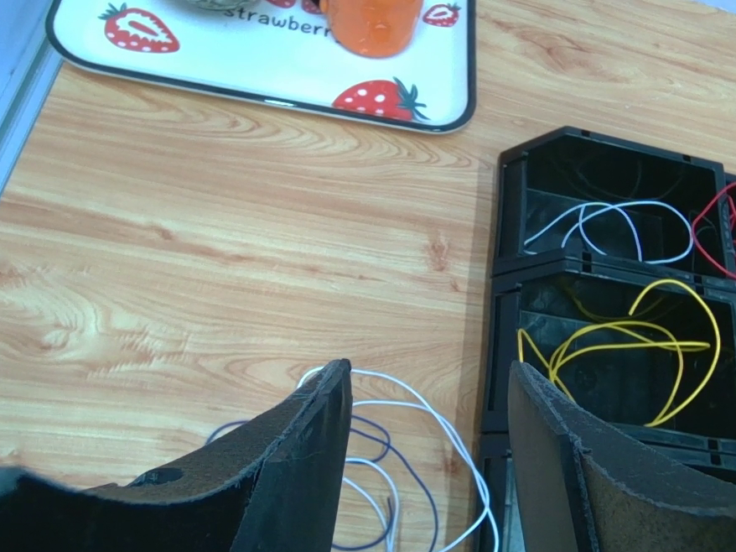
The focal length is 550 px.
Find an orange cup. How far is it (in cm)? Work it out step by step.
Location: (378, 43)
Edge pixels: (330, 28), (414, 28)
Apparent span = 414 - 330 = 84 px
Actual span ~ 7.5 cm
Distance from the camera = focal length * actual span / apparent span = 550 * 7.5 / 84 = 49.1 cm
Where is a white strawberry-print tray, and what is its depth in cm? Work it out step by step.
Location: (259, 53)
Edge pixels: (80, 66), (473, 66)
Apparent span = 473 - 80 = 393 px
Actual span ~ 33.3 cm
Distance from the camera = focal length * actual span / apparent span = 550 * 33.3 / 393 = 46.6 cm
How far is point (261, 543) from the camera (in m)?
0.072
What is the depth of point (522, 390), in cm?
12.6
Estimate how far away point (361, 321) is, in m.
0.415
